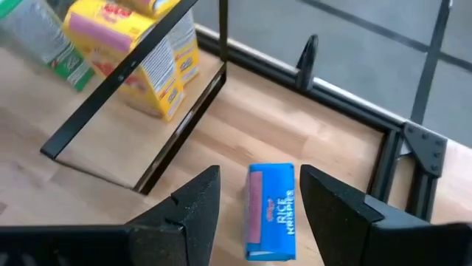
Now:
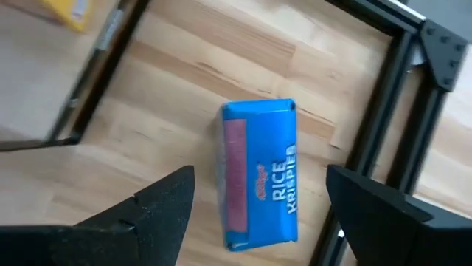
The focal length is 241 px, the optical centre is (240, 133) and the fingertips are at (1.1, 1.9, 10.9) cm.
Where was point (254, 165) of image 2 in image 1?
[266, 199]
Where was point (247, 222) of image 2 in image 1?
[260, 235]
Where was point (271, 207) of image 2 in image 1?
[276, 227]
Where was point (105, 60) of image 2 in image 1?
[175, 141]
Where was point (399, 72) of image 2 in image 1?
[390, 159]
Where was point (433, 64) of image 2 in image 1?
[418, 154]
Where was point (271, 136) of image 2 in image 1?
[277, 181]
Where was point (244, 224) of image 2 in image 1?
[258, 237]
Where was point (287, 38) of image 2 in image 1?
[301, 132]
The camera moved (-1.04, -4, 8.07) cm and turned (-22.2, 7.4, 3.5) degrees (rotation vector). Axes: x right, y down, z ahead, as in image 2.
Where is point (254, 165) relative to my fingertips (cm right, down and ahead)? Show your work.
Same point in image 1: (266, 199)
Lens distortion: small
Corrected for the turn = (266, 199) rotated by (22.2, -7.4, -3.5) degrees = (235, 103)
Parallax in y = 103 − 165 = -62 px
Pixels from centre = 103 − 133 = -30 px
Depth = (focal length × move down − pixels from centre × move ahead) ÷ parallax = (241 × (-4) − (-30) × 8.07) ÷ (-62) = (-964 − (-242.1)) ÷ (-62) = -721.9 ÷ (-62) = 11.6 cm
Right of the camera = (x − centre x) × depth ÷ focal length = (254 − 240) × 11.6 ÷ 241 = 0.7 cm
Down from the camera = (y − centre y) × depth ÷ focal length = (165 − 133) × 11.6 ÷ 241 = 1.5 cm
From the fingertips = (right, down, depth) − fingertips = (0.7, 1.5, 11.6) − (1.1, 1.9, 10.9) = (-0.4, -0.4, 0.7) cm
If I closed now, would that point be between the fingertips? maybe
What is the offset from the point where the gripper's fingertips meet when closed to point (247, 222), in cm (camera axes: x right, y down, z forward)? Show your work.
Same point in image 1: (260, 235)
Lens distortion: small
Corrected for the turn = (260, 235) rotated by (22.2, -7.4, -3.5) degrees = (231, 136)
Parallax in y = 136 − 222 = -86 px
Pixels from centre = 136 − 133 = 3 px
Depth = (focal length × move down − pixels from centre × move ahead) ÷ parallax = (241 × (-4) − 3 × 8.07) ÷ (-86) = (-964 − 24.21) ÷ (-86) = -988.21 ÷ (-86) = 11.5 cm
Right of the camera = (x − centre x) × depth ÷ focal length = (247 − 240) × 11.5 ÷ 241 = 0.3 cm
Down from the camera = (y − centre y) × depth ÷ focal length = (222 − 133) × 11.5 ÷ 241 = 4.2 cm
From the fingertips = (right, down, depth) − fingertips = (0.3, 4.2, 11.5) − (1.1, 1.9, 10.9) = (-0.8, 2.3, 0.6) cm
If I closed now, would that point be between the fingertips? no
